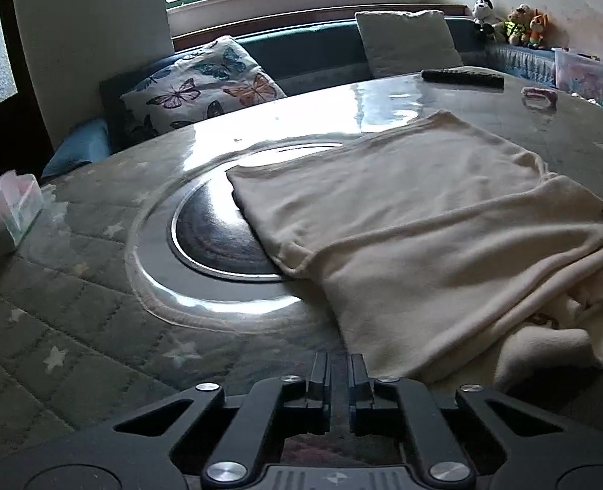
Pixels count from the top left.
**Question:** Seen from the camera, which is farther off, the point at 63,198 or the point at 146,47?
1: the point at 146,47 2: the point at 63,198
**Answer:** 1

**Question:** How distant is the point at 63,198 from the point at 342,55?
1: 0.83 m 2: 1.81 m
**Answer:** 2

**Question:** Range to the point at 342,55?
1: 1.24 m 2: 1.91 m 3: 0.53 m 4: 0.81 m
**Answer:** 2

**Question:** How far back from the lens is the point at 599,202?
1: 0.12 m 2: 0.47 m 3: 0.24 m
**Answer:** 3

